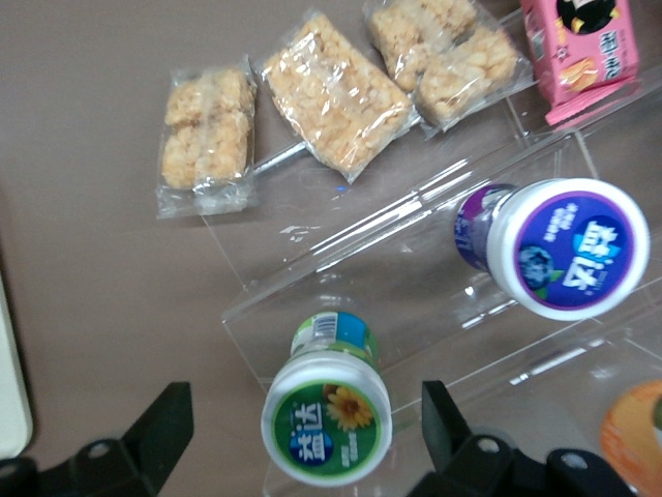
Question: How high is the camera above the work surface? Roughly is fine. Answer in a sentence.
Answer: It's 32 centimeters up.

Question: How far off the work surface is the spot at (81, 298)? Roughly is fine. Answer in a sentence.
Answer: Its height is 0 centimeters.

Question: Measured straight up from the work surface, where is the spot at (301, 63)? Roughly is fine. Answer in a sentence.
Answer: It's 3 centimeters up.

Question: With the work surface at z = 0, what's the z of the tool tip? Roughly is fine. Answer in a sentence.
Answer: I'd estimate 18 centimeters.

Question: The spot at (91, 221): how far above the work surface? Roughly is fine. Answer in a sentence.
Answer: It's 0 centimeters up.

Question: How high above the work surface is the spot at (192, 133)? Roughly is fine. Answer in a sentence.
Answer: It's 3 centimeters up.

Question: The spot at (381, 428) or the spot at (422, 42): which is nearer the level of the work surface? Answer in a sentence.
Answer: The spot at (422, 42) is lower.

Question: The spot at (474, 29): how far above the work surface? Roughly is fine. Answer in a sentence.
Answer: It's 4 centimeters up.

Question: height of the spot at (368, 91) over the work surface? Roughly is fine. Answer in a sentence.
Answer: It's 5 centimeters up.

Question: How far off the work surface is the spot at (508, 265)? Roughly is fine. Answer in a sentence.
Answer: Its height is 17 centimeters.

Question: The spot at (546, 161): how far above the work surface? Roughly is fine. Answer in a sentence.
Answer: It's 9 centimeters up.

